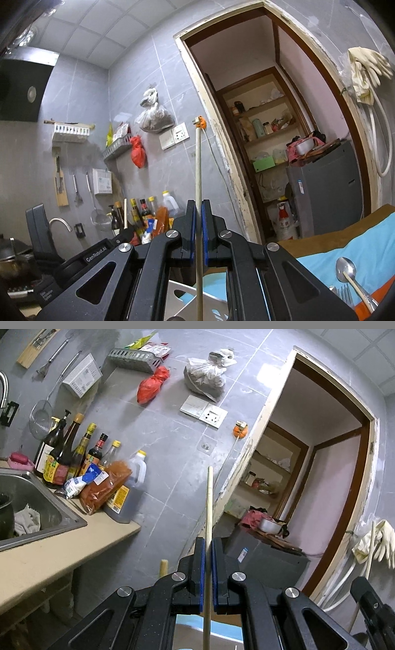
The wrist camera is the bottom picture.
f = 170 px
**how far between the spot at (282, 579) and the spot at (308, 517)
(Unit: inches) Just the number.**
26.4

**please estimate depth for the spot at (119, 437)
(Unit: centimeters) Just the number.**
65.3

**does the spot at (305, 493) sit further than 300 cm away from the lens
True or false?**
false

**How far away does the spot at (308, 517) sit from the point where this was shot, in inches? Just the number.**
53.4

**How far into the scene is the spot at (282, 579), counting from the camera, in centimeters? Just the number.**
100.4

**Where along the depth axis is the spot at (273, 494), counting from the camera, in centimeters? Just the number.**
197.2

